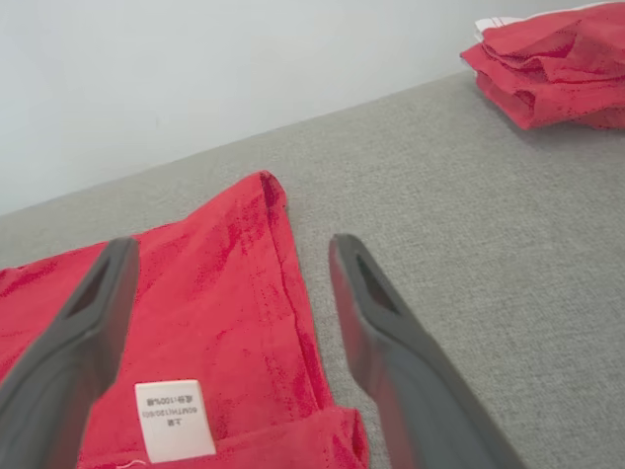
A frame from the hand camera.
From this photo, how wide is the label? Use m. Return JSON. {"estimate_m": 0.025}
